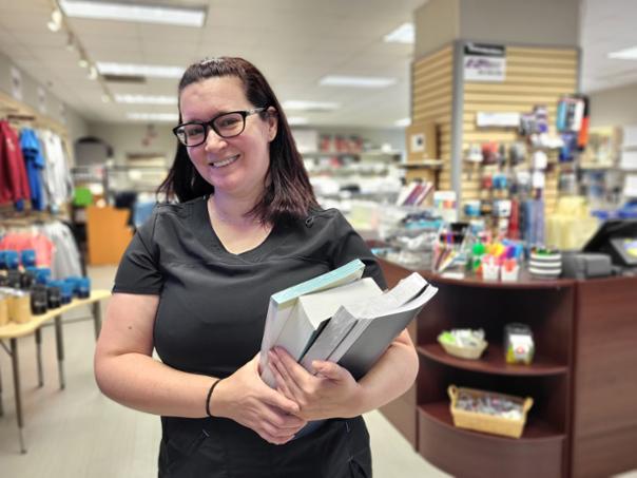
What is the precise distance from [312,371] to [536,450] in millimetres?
2246

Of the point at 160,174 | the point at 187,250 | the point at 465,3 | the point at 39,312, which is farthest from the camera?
the point at 160,174

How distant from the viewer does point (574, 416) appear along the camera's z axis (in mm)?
2596

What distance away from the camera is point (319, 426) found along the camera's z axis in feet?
3.77

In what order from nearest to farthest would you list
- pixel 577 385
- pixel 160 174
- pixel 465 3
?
pixel 577 385 → pixel 465 3 → pixel 160 174

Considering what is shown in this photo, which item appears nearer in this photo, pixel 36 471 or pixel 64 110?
pixel 36 471

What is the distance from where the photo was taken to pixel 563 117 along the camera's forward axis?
4891 mm

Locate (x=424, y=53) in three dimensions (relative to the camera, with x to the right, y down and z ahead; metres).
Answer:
(1.13, -1.97, 5.29)

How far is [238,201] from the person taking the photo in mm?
1179

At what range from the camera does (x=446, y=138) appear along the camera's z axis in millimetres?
4941

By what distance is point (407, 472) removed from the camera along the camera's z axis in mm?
2814

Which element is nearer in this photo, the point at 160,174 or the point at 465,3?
the point at 465,3

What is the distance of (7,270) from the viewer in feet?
11.9

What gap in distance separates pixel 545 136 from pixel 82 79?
24.6 ft

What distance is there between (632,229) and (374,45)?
181 inches

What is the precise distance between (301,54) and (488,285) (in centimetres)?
539

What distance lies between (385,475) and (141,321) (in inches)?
85.7

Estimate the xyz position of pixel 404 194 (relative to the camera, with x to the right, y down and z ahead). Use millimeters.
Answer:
(611, -315, 3543)

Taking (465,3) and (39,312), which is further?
(465,3)

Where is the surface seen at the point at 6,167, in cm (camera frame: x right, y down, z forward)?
(-342, -79, 548)

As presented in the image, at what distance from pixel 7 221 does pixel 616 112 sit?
36.2 ft

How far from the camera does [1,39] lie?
6.10m

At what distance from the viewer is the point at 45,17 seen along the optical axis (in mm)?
5344
